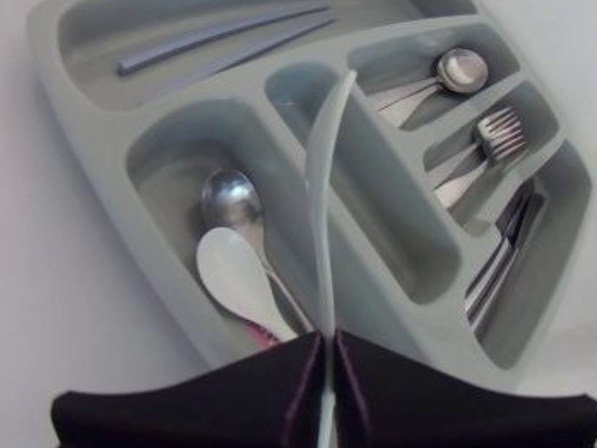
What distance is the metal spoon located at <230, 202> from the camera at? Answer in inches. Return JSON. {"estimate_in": 6.4}
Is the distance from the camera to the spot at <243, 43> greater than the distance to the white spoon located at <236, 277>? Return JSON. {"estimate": true}
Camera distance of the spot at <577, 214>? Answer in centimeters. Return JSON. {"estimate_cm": 26.2}
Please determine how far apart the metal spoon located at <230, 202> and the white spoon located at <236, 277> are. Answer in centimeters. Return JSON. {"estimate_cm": 3.1}
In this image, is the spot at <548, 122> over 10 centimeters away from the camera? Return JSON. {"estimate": true}
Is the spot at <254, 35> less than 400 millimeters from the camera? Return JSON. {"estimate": true}
